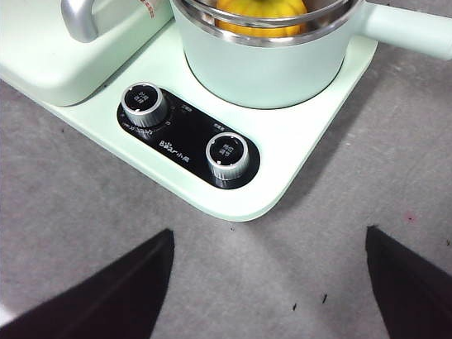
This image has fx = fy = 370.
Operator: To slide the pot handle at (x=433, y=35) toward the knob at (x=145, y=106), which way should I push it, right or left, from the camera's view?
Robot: Left
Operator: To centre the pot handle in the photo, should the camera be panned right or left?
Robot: Right
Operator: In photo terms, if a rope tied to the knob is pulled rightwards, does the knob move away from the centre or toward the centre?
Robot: Toward the centre
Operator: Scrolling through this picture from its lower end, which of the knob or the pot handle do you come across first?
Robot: The knob
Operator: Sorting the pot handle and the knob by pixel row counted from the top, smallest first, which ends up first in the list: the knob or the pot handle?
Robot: The pot handle
